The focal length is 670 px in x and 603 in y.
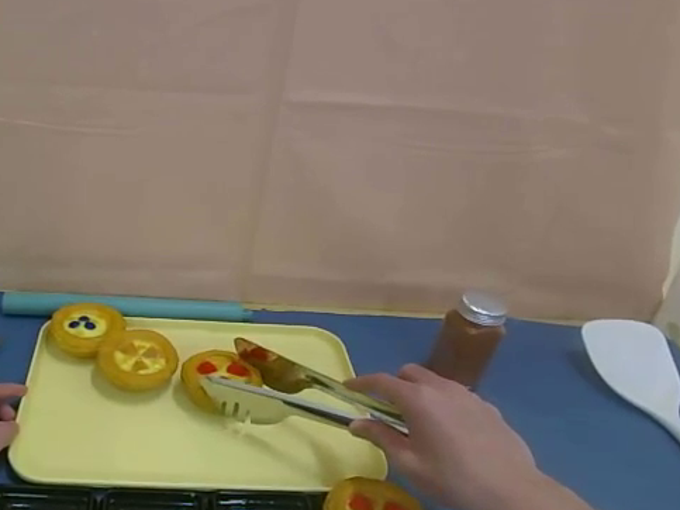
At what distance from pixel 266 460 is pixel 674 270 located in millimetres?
597

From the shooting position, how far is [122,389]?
1.920 feet

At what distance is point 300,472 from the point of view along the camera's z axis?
56.0 centimetres

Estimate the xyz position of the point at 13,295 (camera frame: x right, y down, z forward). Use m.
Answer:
(-0.341, 0.048, 0.651)

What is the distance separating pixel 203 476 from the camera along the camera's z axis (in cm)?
52.8

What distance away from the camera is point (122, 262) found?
27.23 inches

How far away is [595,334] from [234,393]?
424mm

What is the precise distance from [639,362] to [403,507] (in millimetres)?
370

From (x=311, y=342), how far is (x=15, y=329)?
0.30m

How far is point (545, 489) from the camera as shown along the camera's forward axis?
1.438 ft

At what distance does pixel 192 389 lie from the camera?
58.3cm

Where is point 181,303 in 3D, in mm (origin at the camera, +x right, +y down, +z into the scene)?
(-172, 60, 713)

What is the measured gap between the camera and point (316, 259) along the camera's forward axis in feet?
2.43

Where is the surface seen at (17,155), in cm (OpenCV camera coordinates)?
(-30.6, -10.5, 59.0)

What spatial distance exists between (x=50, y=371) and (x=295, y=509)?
255 mm

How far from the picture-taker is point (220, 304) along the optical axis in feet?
2.39

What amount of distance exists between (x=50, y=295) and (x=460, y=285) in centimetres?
45.5

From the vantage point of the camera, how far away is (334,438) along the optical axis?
0.61 m
